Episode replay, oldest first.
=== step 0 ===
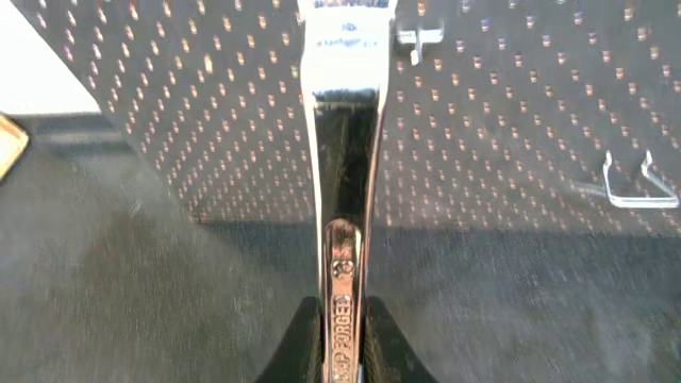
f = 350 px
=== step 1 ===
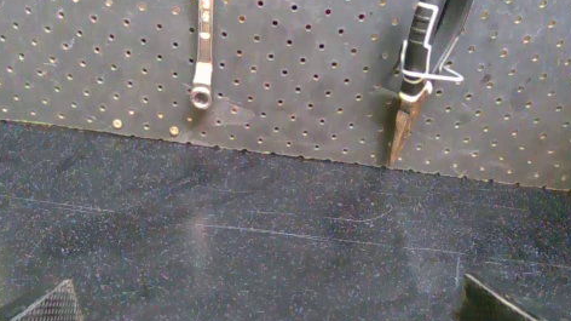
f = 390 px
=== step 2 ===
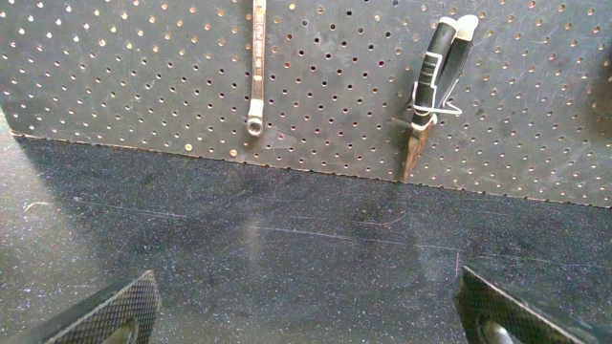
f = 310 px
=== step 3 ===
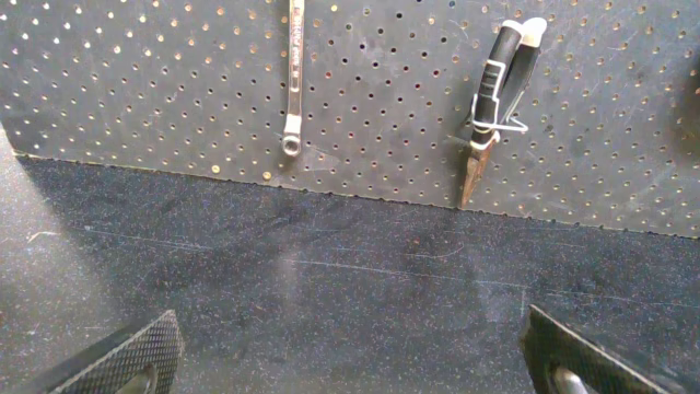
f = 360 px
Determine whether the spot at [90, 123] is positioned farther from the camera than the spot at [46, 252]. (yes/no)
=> Yes.
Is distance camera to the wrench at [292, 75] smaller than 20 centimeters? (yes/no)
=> No.
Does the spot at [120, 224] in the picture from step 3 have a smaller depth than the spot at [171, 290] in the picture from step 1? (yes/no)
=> No.
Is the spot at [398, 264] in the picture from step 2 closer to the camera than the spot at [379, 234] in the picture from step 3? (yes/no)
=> Yes.
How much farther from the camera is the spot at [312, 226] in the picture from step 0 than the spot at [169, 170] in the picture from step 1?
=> 9.7 centimeters.
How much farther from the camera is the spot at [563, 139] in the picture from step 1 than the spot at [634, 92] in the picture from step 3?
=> 6.1 centimeters.
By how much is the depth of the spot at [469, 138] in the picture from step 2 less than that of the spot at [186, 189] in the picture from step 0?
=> 7.3 centimeters.
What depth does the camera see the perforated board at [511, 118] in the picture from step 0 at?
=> Around 26.2 centimeters.
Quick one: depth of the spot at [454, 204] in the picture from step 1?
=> Around 34.6 centimeters.
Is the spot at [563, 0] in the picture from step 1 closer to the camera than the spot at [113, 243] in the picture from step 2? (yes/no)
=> No.
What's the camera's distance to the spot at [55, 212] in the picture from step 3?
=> Around 30.1 centimeters.
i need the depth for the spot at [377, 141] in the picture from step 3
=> Around 33.1 centimeters.
